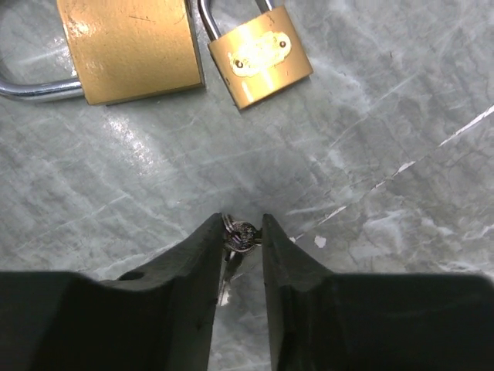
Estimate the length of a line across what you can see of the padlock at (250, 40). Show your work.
Physical size ≈ 3.6 cm
Endpoints: (213, 58), (291, 21)
Size in pixels = √((291 - 213)² + (58 - 21)²) = 86 px
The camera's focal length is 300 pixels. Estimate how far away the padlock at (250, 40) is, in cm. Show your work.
Distance = focal length × physical size / size in pixels = 300 × 3.6 / 86 = 12.6 cm
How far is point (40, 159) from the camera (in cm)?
14.5
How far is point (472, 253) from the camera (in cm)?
15.9
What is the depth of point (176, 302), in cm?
6.3
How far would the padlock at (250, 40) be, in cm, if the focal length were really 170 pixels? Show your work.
Distance = focal length × physical size / size in pixels = 170 × 3.6 / 86 = 7.1 cm
